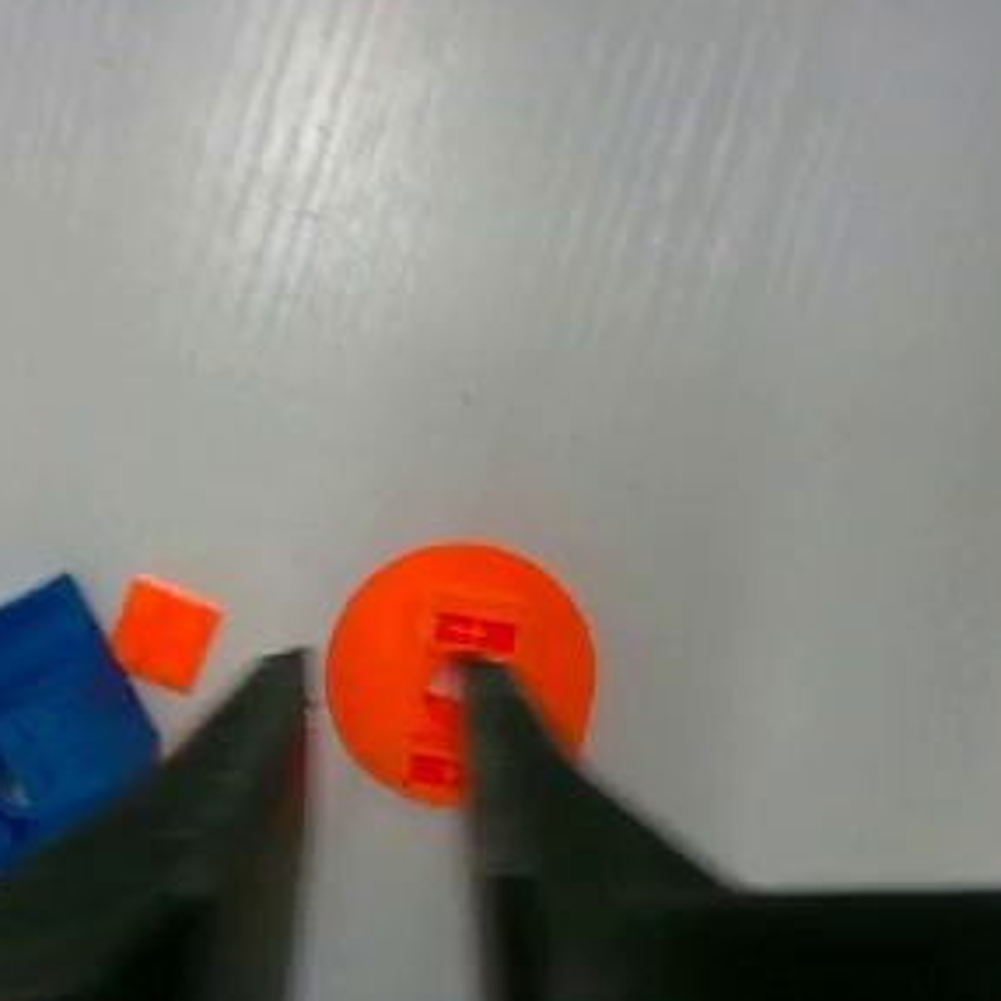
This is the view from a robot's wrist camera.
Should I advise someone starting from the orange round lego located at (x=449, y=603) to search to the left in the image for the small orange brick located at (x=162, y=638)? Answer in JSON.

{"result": "yes"}

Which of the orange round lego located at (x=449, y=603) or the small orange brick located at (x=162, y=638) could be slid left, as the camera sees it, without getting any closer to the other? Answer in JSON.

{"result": "the small orange brick"}

